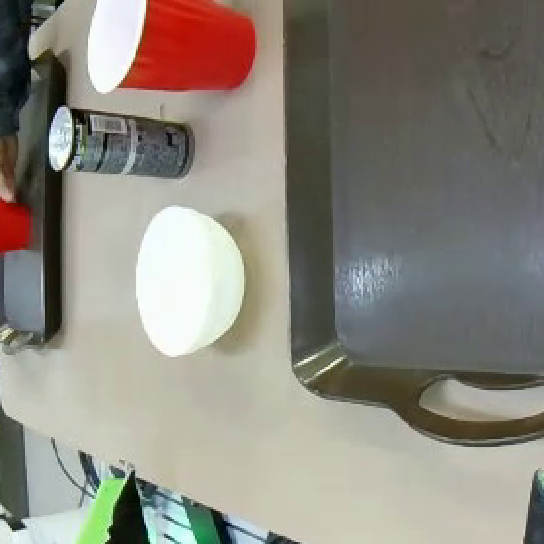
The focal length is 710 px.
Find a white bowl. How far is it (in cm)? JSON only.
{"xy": [190, 270], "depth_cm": 52.2}
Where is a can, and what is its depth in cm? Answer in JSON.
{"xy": [90, 143], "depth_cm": 53.2}
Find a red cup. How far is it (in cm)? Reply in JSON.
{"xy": [158, 36], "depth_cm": 45.9}
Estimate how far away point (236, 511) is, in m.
0.553
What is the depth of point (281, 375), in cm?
50.4
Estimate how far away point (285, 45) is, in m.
0.453
